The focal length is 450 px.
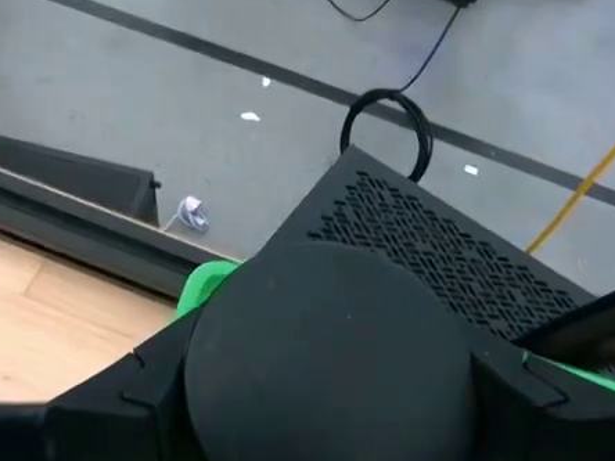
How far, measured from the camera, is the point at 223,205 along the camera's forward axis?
1204 millimetres

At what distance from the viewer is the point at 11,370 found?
15.1 cm

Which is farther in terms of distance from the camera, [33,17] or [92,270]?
[33,17]

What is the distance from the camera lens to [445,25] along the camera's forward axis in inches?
74.17

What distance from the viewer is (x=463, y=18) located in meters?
1.92

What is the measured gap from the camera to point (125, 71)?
1383 mm

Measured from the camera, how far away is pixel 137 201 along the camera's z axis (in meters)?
0.58

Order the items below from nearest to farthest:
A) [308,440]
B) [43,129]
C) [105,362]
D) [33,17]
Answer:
[308,440], [105,362], [43,129], [33,17]

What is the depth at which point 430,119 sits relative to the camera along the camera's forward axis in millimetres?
1559

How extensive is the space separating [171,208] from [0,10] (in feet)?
3.18

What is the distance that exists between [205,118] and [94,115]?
0.32 m

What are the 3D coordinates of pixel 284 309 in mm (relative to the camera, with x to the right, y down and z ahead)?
(-4, 13, 74)

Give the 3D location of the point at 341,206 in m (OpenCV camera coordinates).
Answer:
(0.041, -0.029, 0.569)

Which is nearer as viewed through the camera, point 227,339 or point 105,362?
point 227,339

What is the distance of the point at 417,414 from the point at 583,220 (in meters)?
1.64

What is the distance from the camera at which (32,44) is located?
53.27 inches

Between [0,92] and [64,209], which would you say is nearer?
[64,209]

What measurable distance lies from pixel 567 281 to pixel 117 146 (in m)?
1.11

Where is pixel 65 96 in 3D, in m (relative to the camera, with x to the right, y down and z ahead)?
(-0.722, -0.402, 1.277)

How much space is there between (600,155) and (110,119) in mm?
1641

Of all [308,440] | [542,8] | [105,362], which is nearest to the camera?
[308,440]

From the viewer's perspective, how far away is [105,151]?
120.7 centimetres

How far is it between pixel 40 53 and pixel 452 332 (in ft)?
5.38
